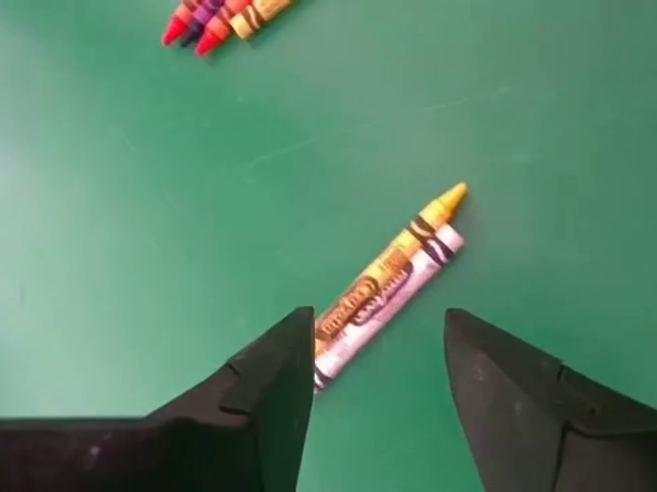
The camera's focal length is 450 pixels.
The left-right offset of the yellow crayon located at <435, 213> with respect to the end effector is 2 cm to the right.
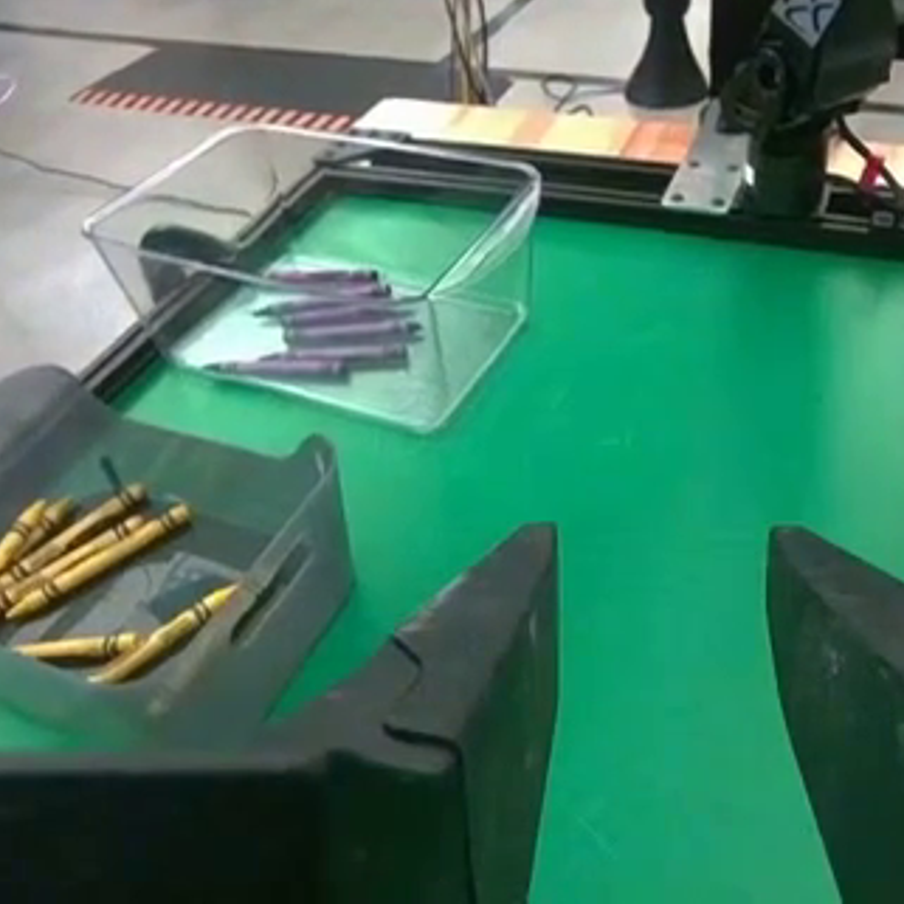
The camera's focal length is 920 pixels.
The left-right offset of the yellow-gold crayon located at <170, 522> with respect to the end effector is 22 cm to the left.
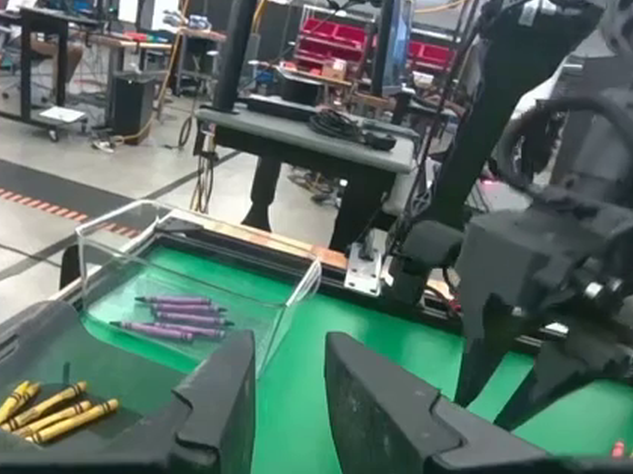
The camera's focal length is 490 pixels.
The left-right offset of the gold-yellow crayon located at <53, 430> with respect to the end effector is 16 cm to the left.
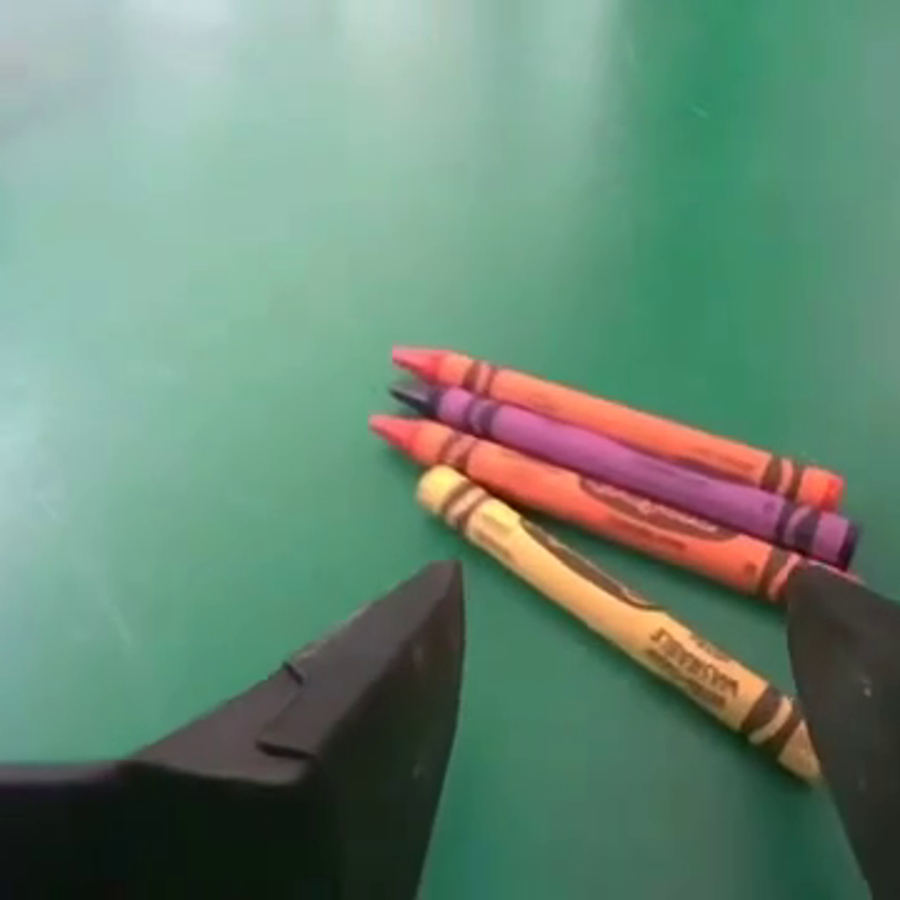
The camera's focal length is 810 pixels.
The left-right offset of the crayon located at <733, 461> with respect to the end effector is 2 cm to the right.
